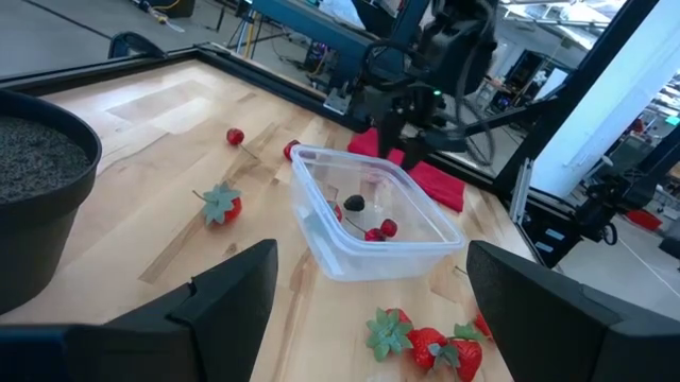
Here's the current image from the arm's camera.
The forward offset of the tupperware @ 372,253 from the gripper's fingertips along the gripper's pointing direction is 7 inches.
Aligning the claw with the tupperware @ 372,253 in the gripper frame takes 1 inch right and 4 inches down.
